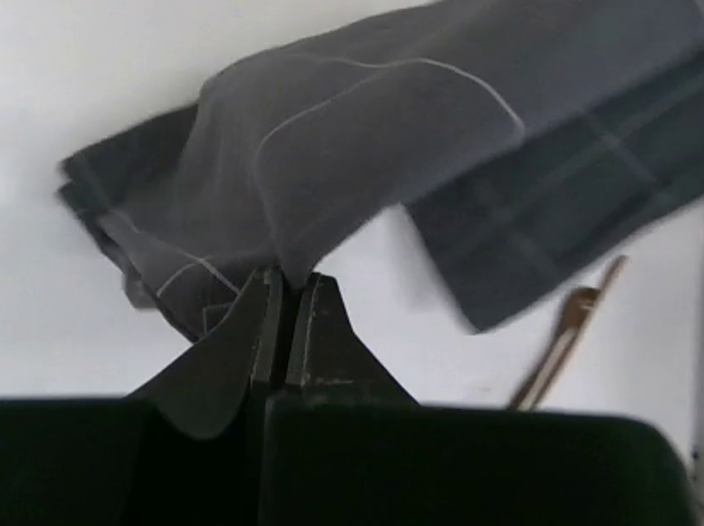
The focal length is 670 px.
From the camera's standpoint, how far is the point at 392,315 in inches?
22.54

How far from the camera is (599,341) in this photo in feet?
2.433

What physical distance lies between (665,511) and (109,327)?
0.444m

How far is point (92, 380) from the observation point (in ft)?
1.435

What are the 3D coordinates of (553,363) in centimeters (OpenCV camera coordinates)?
(20.2, 10.0, 69.5)

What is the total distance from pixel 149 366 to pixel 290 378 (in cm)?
39.5

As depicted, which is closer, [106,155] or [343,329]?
[343,329]

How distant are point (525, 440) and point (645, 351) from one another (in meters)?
0.829

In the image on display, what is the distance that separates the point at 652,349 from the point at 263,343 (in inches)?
31.11

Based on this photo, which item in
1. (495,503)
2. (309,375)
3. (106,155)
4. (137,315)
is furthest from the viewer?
(137,315)

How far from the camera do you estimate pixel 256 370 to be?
0.299 feet

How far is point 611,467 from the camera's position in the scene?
34 mm

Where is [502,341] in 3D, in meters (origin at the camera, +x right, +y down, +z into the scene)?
(0.142, 0.074, 0.653)

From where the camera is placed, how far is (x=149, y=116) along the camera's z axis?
43.6 centimetres

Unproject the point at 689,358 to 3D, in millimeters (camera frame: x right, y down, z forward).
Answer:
(412, 115, 846)

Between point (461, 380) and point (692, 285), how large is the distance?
38.8cm

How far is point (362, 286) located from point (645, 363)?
0.421m

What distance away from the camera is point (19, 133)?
0.394 m

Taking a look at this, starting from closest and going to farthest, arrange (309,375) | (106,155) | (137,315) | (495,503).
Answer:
(495,503)
(309,375)
(106,155)
(137,315)

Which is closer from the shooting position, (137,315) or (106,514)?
(106,514)

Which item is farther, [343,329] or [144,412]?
[343,329]

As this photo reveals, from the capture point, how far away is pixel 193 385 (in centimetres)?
8.5

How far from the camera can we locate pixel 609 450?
1.35 inches
